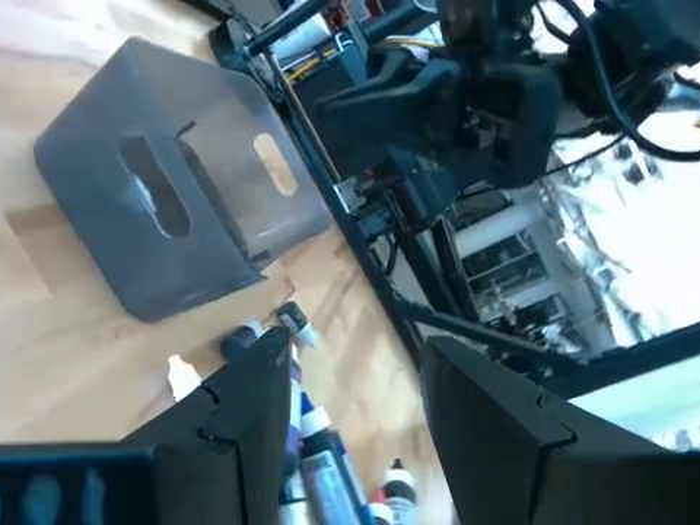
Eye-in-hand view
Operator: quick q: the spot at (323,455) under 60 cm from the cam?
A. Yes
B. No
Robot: A. Yes
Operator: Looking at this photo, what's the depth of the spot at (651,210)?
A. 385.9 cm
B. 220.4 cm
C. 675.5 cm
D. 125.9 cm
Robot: A. 385.9 cm
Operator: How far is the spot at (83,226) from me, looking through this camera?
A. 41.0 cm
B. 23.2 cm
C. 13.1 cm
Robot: B. 23.2 cm
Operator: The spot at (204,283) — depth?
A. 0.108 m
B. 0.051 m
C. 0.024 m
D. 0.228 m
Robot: D. 0.228 m
